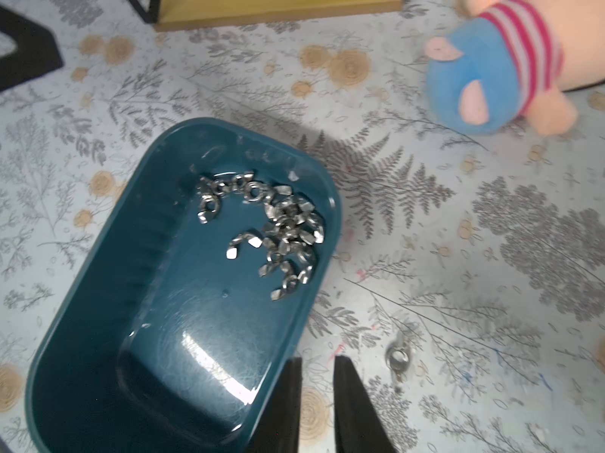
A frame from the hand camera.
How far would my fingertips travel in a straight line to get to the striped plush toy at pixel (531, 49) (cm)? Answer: 24.1 cm
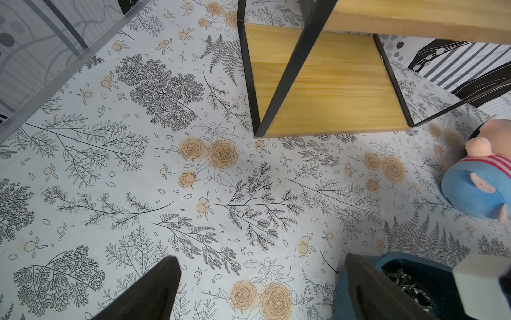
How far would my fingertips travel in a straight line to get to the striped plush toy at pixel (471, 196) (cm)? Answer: 36.6 cm
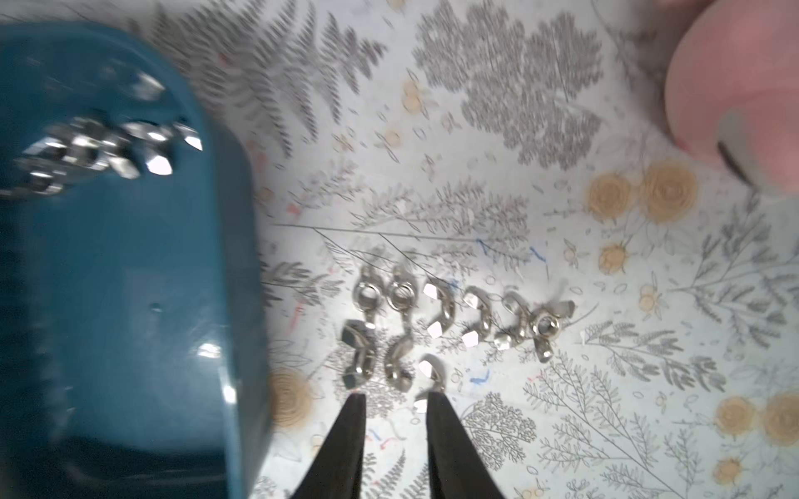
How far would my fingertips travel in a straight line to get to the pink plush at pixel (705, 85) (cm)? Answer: 19.7 cm
